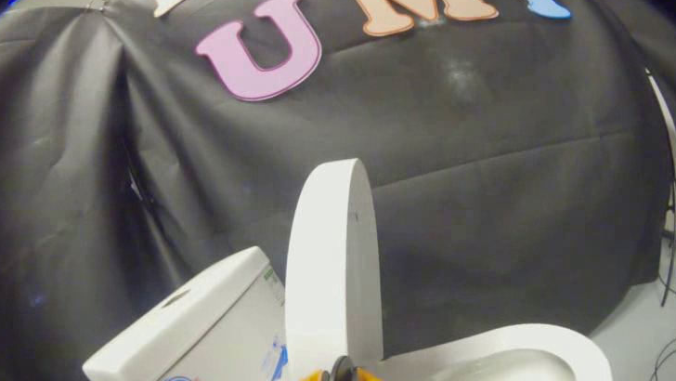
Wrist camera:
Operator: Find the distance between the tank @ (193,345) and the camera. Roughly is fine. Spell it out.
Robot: two hundred forty-one millimetres
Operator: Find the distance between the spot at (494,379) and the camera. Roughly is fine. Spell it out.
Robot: three hundred sixty-six millimetres
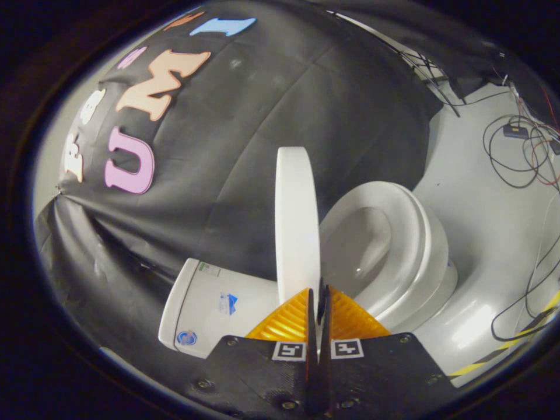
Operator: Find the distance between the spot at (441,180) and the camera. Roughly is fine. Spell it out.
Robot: six hundred thirteen millimetres
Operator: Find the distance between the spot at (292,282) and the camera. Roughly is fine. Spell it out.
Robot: one hundred thirty-three millimetres
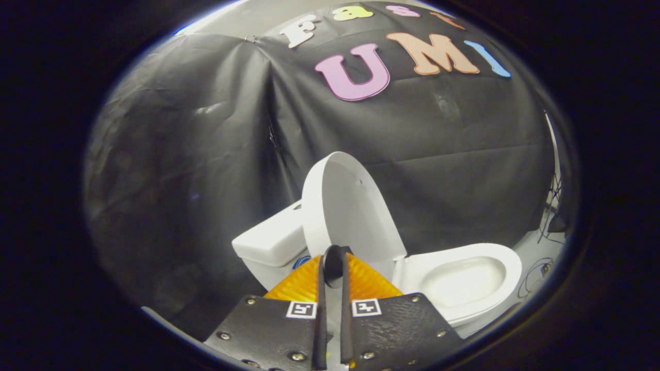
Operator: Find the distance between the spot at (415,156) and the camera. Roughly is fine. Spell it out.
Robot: six hundred six millimetres
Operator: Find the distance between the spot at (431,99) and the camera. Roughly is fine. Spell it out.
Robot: four hundred ninety-four millimetres
